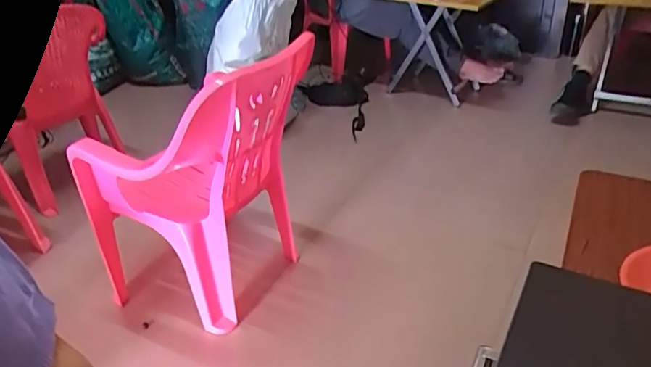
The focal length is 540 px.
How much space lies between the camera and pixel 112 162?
108.0 cm

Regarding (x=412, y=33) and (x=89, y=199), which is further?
(x=412, y=33)

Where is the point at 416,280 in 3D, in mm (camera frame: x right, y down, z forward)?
(214, 228, 1281)

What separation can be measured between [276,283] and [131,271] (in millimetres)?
366

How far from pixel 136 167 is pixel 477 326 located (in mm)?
806

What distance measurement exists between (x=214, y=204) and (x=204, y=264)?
15.8 cm

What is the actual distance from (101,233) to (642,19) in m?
2.253

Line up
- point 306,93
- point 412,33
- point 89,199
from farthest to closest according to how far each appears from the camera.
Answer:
point 306,93, point 412,33, point 89,199

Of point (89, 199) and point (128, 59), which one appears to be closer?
point (89, 199)

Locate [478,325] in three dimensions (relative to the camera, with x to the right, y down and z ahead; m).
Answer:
(0.340, 0.316, 1.215)

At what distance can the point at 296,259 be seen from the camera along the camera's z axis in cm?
146.3

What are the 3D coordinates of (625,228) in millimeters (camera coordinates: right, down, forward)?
(495, 73, 898)

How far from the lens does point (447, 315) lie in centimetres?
125.2

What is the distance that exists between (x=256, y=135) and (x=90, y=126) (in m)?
0.975

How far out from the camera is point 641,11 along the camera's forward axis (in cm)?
224.8

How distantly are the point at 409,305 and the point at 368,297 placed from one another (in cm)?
10.8

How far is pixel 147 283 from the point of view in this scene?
1318 millimetres

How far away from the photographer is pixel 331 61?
226.2 centimetres

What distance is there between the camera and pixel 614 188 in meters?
0.883

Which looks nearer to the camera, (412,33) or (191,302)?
(191,302)

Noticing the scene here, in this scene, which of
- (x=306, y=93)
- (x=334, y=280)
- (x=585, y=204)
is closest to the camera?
(x=585, y=204)

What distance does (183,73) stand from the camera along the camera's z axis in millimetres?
2257

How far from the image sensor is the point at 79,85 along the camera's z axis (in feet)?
5.879
